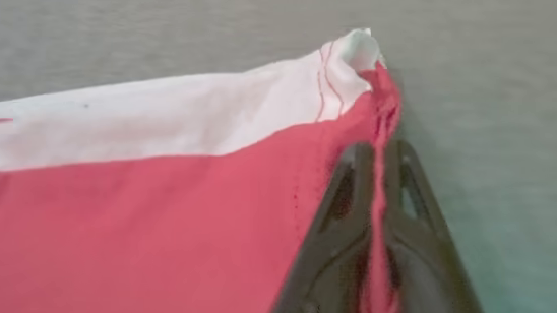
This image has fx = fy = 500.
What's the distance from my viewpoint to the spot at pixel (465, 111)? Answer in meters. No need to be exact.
0.16 meters.
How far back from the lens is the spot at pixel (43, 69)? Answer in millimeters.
214 millimeters.
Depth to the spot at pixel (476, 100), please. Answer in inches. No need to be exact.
6 inches.
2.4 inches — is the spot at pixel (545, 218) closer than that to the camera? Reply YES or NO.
NO.
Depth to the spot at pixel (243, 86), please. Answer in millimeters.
170 millimeters.
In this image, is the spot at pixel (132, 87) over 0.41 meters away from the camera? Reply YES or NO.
NO.
